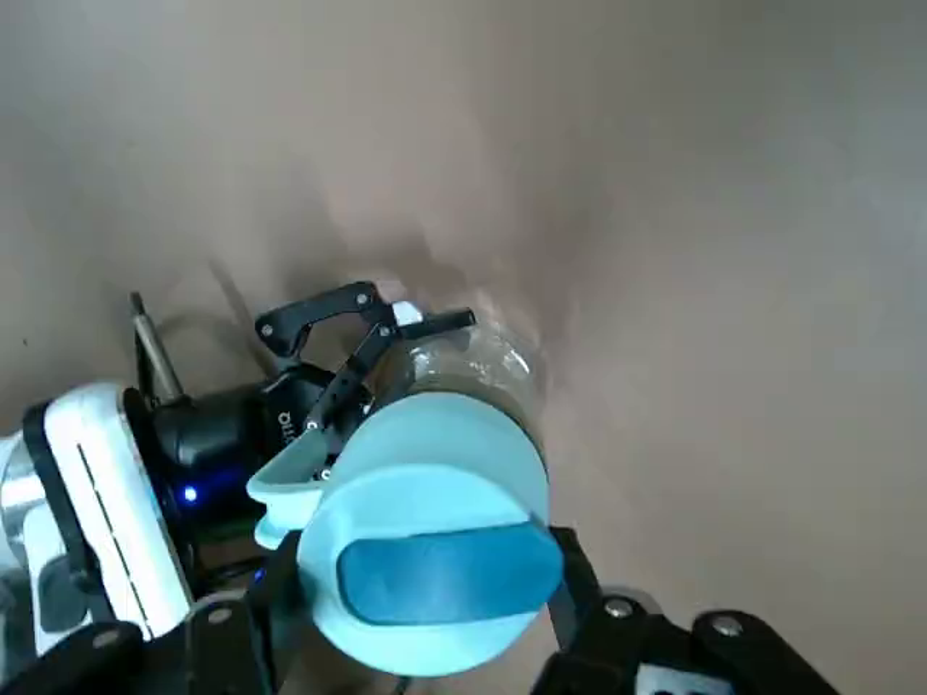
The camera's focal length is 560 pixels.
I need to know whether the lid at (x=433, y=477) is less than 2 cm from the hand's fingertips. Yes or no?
No
